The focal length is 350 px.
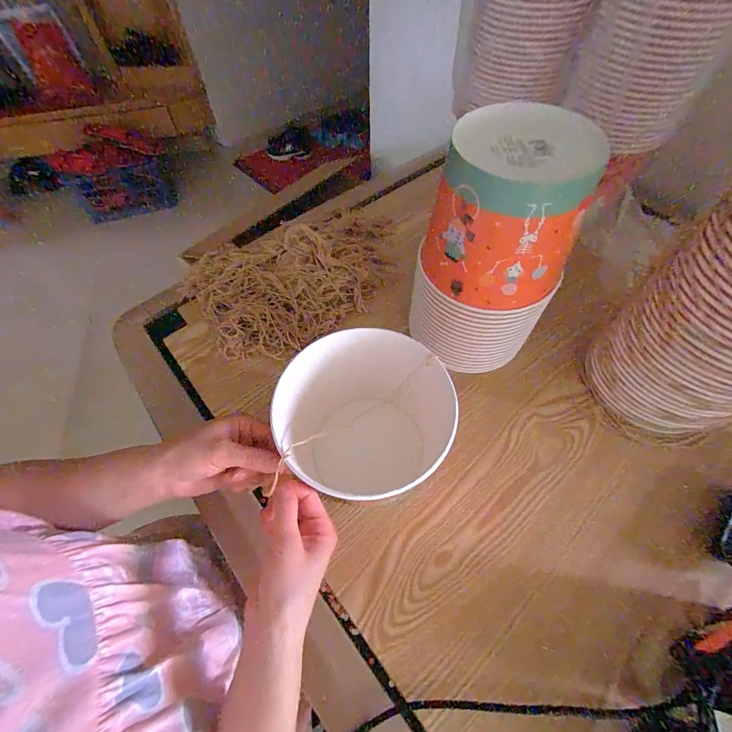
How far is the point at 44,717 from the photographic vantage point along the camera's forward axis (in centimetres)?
19.1

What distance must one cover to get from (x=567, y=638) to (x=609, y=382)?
0.288m

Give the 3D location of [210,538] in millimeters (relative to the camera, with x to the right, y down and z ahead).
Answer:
(-185, 205, 416)

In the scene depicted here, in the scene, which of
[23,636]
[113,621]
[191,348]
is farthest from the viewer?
[191,348]

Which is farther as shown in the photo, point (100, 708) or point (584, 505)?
point (584, 505)

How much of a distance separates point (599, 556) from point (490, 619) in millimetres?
133

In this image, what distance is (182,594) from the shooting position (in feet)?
1.099

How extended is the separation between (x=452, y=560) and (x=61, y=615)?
1.051 ft

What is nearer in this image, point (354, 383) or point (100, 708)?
point (100, 708)

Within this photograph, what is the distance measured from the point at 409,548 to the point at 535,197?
0.350 meters

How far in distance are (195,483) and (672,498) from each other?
1.681 feet

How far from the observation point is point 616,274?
57.3 centimetres

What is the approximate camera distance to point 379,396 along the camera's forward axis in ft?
1.217

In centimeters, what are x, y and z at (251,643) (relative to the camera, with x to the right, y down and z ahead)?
(-8.5, 20.5, 26.0)

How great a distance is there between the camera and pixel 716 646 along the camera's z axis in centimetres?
29.0

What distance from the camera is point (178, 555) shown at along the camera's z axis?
14.85 inches

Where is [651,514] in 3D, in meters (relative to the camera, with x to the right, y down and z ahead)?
(0.321, 0.167, 0.394)

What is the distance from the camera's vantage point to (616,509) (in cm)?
39.7

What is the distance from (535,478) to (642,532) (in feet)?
0.396

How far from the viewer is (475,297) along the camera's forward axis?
0.364m

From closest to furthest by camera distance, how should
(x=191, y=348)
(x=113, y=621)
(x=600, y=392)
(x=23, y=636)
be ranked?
1. (x=23, y=636)
2. (x=113, y=621)
3. (x=600, y=392)
4. (x=191, y=348)

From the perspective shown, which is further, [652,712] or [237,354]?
[237,354]

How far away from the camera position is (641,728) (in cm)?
28.1
